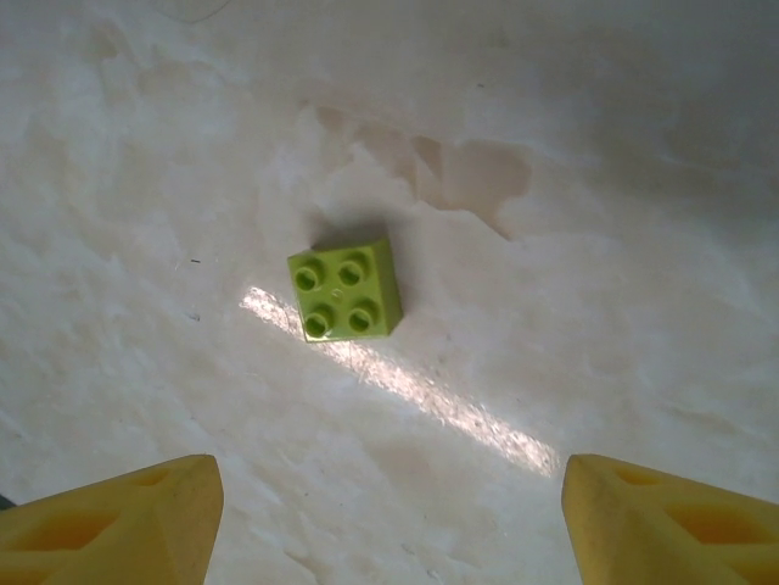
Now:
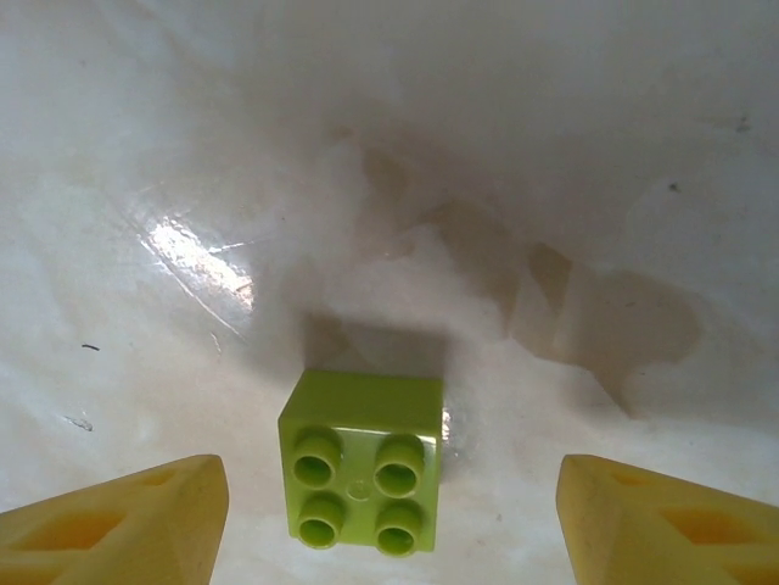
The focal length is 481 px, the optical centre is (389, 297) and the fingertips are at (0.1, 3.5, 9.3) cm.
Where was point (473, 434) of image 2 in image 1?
[417, 274]
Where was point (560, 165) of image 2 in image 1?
[417, 88]
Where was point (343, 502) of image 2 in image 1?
[331, 308]
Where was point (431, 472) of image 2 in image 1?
[373, 272]
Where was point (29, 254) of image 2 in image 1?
[163, 209]
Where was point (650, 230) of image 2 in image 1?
[476, 113]
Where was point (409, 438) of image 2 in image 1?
[356, 252]
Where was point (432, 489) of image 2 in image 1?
[375, 283]
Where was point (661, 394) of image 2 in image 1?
[522, 219]
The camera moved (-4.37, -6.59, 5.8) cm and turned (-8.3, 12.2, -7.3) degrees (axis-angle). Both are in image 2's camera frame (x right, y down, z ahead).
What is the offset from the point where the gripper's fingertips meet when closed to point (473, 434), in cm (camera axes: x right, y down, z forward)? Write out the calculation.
Same point in image 1: (417, 274)
Lens distortion: small
With the camera's turn undone = (417, 274) rotated by (8.3, -12.2, 7.3) degrees = (321, 200)
Shift in y = 200 − 434 = -234 px
Pixels from centre = 200 − 297 = -97 px
Depth = (focal length × move down − pixels from centre × move ahead) ÷ shift = (481 × (-6.59) − (-97) × 5.8) ÷ (-234) = (-3169.79 − (-562.6)) ÷ (-234) = -2607.19 ÷ (-234) = 11.1 cm
Right of the camera = (x − centre x) × depth ÷ focal length = (473 − 389) × 11.1 ÷ 481 = 1.9 cm
Down from the camera = (y − centre y) × depth ÷ focal length = (434 − 297) × 11.1 ÷ 481 = 3.2 cm
From the fingertips = (right, down, depth) − fingertips = (1.9, 3.2, 11.1) − (0.1, 3.5, 9.3) = (1.8, -0.3, 1.8) cm
Between the fingers? no
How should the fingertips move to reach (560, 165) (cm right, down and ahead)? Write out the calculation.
Same point in image 1: (417, 88)
Lens distortion: small
With the camera's turn undone = (417, 88) rotated by (8.3, -12.2, 7.3) degrees = (346, -3)
Shift in x = 346 − 560 = -214 px
Pixels from centre = 346 − 389 = -43 px
Depth = (focal length × move right − pixels from centre × move ahead) ÷ shift = (481 × (-4.37) − (-43) × 5.8) ÷ (-214) = (-2101.97 − (-249.4)) ÷ (-214) = -1852.57 ÷ (-214) = 8.7 cm
Right of the camera = (x − centre x) × depth ÷ focal length = (560 − 389) × 8.7 ÷ 481 = 3.1 cm
Down from the camera = (y − centre y) × depth ÷ focal length = (165 − 297) × 8.7 ÷ 481 = -2.4 cm
From the fingertips = (right, down, depth) − fingertips = (3.1, -2.4, 8.7) − (0.1, 3.5, 9.3) = (3.0, -5.9, -0.6) cm
Between the fingers? no
